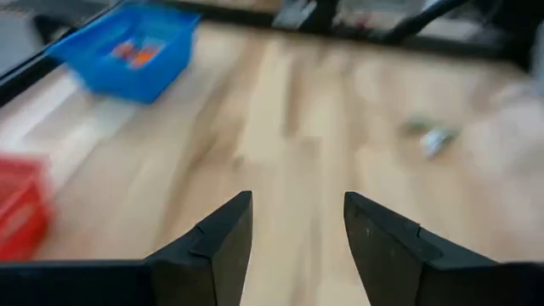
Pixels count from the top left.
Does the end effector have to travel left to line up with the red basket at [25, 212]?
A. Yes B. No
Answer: A. Yes
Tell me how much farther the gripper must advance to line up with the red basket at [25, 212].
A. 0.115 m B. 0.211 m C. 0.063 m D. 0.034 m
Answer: C. 0.063 m
